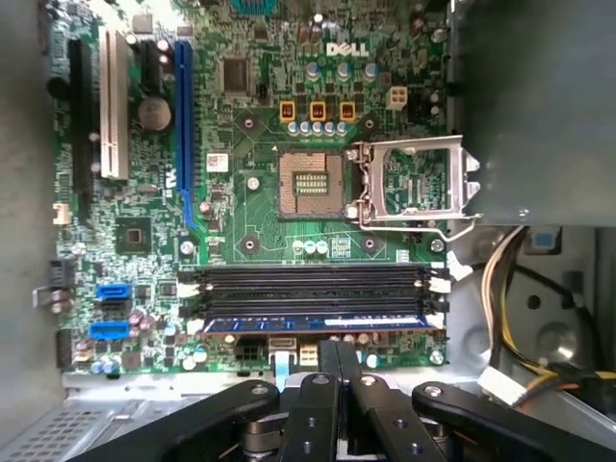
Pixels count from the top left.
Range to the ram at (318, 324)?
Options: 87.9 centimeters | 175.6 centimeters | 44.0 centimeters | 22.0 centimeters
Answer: 22.0 centimeters
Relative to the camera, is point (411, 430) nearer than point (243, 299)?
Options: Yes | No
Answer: Yes
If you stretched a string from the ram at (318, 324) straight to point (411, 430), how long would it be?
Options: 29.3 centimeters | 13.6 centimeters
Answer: 13.6 centimeters
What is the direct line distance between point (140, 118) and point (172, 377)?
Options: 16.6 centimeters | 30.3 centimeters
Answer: 16.6 centimeters
